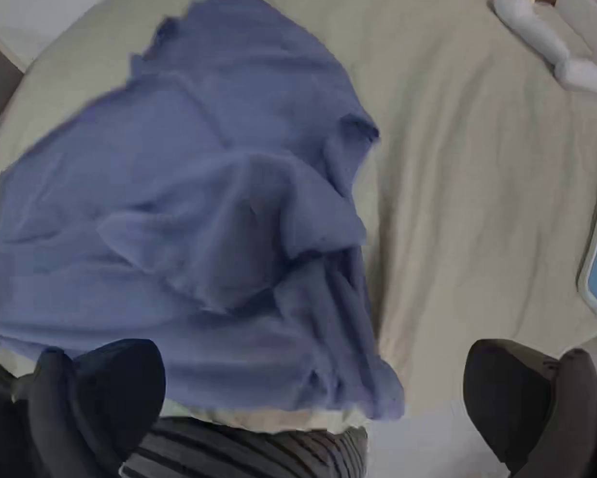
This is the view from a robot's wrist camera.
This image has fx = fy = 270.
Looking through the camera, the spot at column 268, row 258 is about 181 millimeters away.
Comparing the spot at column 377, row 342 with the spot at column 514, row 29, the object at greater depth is the spot at column 514, row 29.
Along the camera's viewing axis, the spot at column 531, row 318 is 145 millimeters out.
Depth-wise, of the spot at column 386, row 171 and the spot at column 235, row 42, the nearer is the spot at column 386, row 171.
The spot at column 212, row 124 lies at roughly 217 millimeters from the camera.
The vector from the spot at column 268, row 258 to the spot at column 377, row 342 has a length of 89 millimeters.
